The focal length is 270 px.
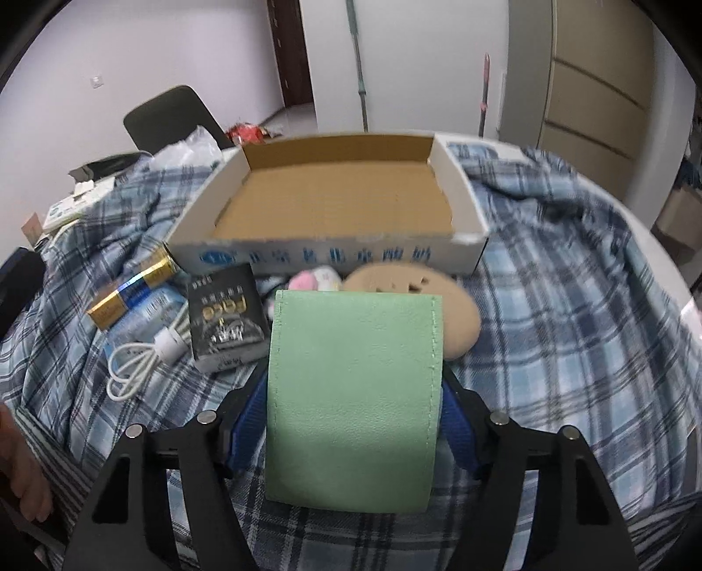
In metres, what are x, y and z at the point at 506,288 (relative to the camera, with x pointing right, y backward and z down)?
(0.118, -0.178, -0.004)

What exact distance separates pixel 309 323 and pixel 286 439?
48mm

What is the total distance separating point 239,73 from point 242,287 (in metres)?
3.35

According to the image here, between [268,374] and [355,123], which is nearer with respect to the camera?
[268,374]

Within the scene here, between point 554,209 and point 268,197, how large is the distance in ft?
1.01

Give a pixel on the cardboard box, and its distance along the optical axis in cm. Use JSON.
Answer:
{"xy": [334, 257], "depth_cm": 17.8}

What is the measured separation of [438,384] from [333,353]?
1.68 inches

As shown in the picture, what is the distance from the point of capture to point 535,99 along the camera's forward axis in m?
0.62

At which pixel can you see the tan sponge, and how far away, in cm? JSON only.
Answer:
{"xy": [461, 321], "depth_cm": 14.1}

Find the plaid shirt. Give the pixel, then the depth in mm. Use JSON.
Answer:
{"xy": [571, 334], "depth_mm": 146}

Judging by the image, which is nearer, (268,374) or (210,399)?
(268,374)

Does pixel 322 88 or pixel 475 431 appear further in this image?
pixel 322 88

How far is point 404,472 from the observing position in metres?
0.09

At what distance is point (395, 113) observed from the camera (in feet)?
3.62

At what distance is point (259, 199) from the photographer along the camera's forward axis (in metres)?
0.27

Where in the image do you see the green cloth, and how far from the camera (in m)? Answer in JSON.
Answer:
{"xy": [353, 395], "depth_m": 0.097}

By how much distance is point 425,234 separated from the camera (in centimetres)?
15.8

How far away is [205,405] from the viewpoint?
0.14 metres

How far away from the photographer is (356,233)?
0.726 feet

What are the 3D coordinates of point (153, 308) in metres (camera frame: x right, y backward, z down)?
(-0.144, -0.161, 0.011)

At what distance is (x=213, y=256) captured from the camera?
184 millimetres
